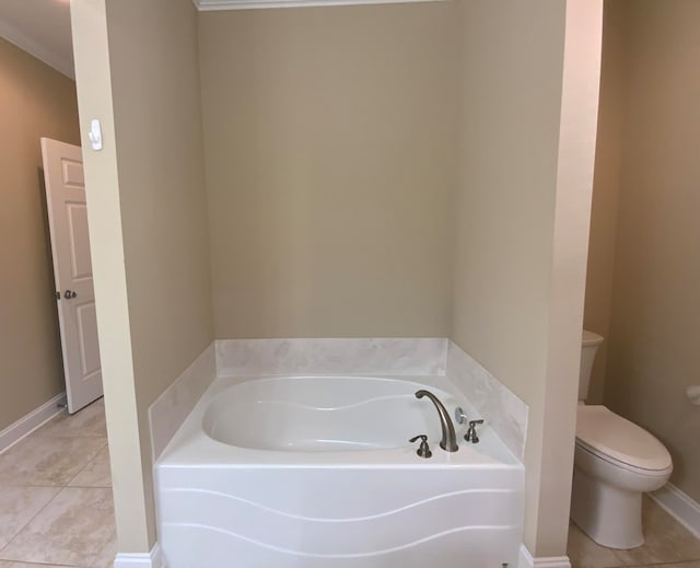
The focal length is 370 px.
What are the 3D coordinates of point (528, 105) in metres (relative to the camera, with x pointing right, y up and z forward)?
(0.63, 0.63, 1.31)

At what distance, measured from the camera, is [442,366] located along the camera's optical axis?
2.22 m

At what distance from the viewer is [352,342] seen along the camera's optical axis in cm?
220

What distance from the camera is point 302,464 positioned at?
138cm

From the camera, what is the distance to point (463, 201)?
6.39 feet

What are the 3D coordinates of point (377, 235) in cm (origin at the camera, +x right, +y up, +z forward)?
(16, 27, 211)

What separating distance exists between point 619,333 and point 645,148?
100cm

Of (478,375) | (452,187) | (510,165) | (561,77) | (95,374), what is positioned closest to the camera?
(561,77)

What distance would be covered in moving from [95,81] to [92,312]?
2.29 meters

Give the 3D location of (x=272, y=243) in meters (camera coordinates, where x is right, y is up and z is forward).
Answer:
(-0.44, 0.23, 2.12)

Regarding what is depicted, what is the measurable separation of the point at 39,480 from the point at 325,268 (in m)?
1.89

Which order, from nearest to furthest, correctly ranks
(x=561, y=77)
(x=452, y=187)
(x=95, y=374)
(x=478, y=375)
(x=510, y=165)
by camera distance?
(x=561, y=77)
(x=510, y=165)
(x=478, y=375)
(x=452, y=187)
(x=95, y=374)

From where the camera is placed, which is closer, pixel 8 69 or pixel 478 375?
pixel 478 375

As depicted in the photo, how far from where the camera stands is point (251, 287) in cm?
215

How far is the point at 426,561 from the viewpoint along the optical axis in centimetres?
138

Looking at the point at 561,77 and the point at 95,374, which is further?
the point at 95,374

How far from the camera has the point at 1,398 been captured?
2279mm

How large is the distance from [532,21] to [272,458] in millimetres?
1822

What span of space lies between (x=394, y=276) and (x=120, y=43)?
1556 mm

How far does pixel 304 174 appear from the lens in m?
2.07

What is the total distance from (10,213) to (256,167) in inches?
65.7

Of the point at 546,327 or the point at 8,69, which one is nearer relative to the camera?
the point at 546,327

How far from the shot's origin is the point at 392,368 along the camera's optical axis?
222 cm
